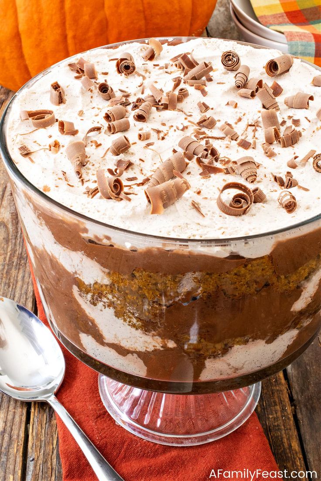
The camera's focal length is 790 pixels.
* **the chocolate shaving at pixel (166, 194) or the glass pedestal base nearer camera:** The chocolate shaving.
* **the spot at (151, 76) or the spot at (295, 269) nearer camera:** The spot at (295, 269).
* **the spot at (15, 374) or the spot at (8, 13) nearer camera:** The spot at (15, 374).
